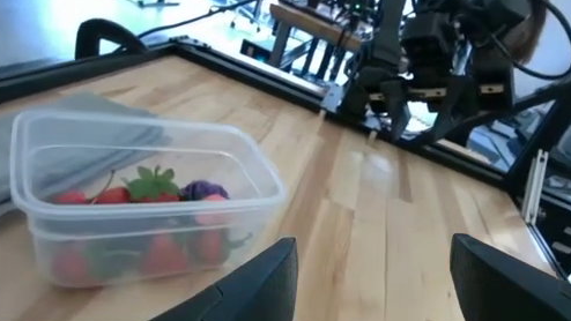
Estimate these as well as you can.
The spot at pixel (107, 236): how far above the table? About 6.1 centimetres.
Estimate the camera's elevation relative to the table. About 24.4 centimetres.
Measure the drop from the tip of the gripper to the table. About 18.1 centimetres.
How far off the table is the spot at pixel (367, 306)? About 0.0 centimetres.
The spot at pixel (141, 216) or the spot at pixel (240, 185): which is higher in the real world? The spot at pixel (141, 216).
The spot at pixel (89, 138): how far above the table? About 6.5 centimetres.
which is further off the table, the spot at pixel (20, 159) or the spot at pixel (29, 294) The spot at pixel (20, 159).
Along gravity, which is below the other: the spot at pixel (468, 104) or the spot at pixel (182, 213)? The spot at pixel (182, 213).
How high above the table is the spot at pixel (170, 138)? About 6.9 centimetres.
